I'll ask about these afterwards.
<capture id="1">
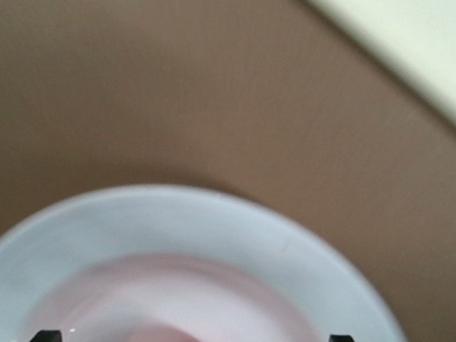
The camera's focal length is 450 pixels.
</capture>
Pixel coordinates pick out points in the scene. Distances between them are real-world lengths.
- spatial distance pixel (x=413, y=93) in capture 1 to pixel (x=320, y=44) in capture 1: 4.5 centimetres
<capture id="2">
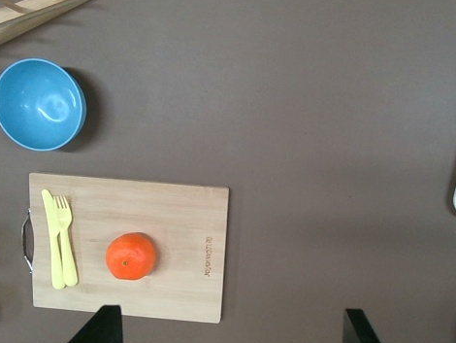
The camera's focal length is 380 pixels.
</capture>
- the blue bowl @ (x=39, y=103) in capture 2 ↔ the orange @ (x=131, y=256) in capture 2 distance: 28.2 centimetres
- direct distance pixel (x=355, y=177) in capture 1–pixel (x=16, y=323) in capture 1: 16.9 centimetres
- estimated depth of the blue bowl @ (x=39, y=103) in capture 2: 61.9 centimetres
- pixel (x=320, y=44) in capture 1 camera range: 19.7 centimetres
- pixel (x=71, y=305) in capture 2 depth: 66.9 centimetres
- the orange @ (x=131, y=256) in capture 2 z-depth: 58.8 centimetres
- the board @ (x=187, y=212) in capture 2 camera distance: 62.6 centimetres
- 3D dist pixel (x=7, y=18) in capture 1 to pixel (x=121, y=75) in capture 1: 5.9 centimetres
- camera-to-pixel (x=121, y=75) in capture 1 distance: 20.7 centimetres
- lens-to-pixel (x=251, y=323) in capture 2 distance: 65.2 centimetres
